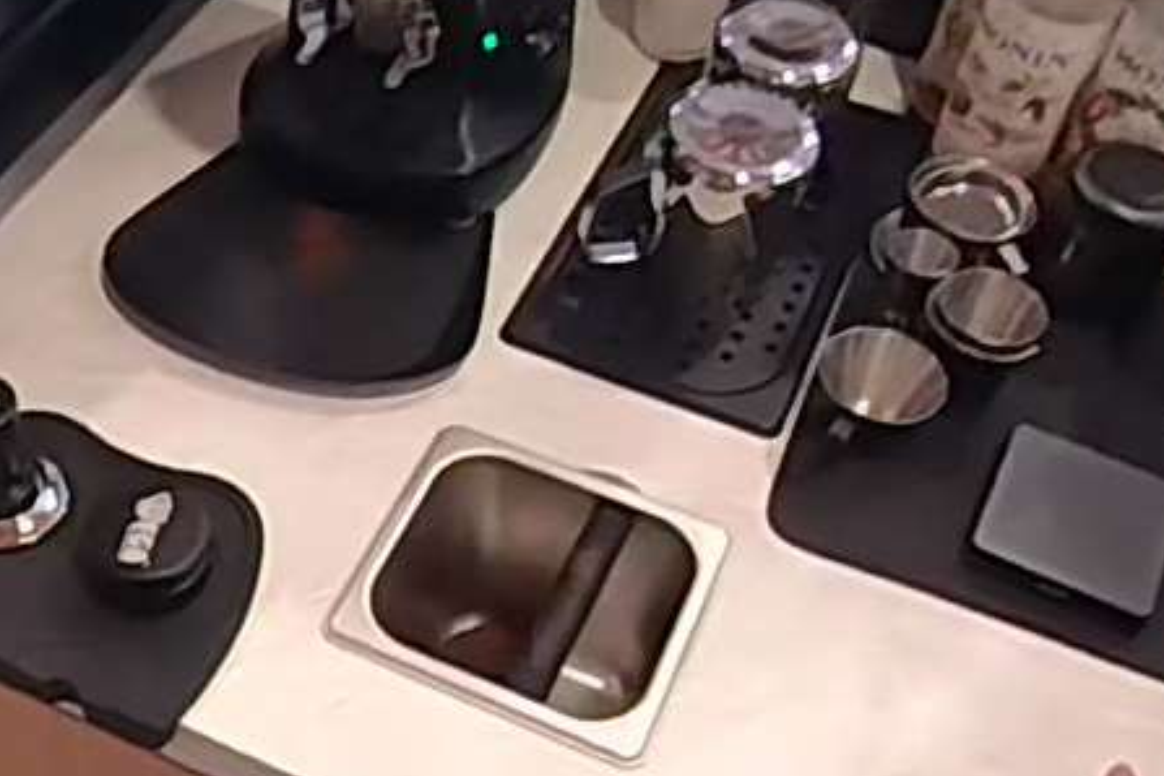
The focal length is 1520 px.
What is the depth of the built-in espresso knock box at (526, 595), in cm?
84.8
